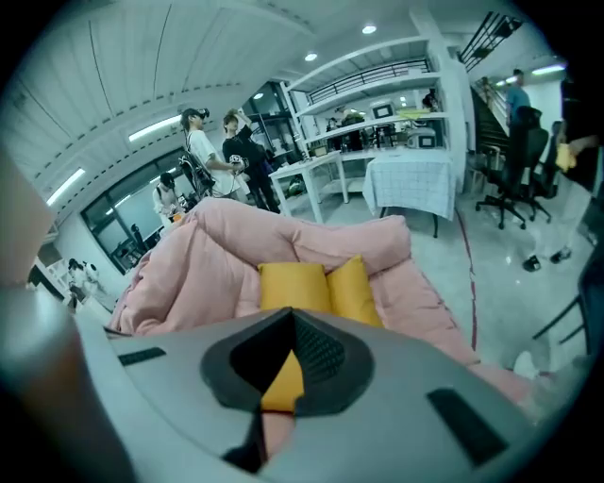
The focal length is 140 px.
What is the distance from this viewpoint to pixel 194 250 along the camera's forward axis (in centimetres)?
29.1

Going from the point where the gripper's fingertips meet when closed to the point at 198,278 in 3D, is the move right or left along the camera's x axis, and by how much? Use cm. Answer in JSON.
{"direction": "left", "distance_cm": 19.8}

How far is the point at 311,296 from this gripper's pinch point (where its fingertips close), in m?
0.222

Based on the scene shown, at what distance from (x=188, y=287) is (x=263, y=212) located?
0.982 ft

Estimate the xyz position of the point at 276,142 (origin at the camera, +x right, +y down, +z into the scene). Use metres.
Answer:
(-0.657, -3.513, 4.521)

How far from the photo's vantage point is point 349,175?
2.355 metres

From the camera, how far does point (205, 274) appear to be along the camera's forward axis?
0.930 feet

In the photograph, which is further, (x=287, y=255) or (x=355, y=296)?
(x=287, y=255)

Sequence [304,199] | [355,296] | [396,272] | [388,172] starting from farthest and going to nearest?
[304,199] → [388,172] → [396,272] → [355,296]

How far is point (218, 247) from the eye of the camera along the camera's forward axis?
365 millimetres

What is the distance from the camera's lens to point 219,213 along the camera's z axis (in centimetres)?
39.0

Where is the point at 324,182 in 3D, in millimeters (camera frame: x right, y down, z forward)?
(555, -1083, 2520)

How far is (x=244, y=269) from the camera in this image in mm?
389

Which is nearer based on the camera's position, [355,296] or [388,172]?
[355,296]

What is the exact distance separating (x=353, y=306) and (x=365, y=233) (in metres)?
0.233

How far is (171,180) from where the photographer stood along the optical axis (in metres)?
1.479

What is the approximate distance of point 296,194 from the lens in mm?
3119

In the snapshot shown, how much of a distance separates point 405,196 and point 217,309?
131.6 cm

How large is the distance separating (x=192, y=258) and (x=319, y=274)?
309 mm

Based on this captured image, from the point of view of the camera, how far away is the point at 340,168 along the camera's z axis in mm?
1733

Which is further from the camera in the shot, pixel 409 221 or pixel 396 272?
pixel 409 221

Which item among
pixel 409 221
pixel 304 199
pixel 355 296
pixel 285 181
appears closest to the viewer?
pixel 355 296

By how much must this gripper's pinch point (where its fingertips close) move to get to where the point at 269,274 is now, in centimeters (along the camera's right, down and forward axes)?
(-5.8, 3.7, 25.4)

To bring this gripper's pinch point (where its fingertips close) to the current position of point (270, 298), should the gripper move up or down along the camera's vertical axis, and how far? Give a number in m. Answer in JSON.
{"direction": "down", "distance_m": 0.084}

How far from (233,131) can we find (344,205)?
73.92 inches

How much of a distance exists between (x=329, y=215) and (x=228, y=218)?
1.653 m

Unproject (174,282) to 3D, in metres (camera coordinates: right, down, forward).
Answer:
(-0.236, 0.083, 0.225)
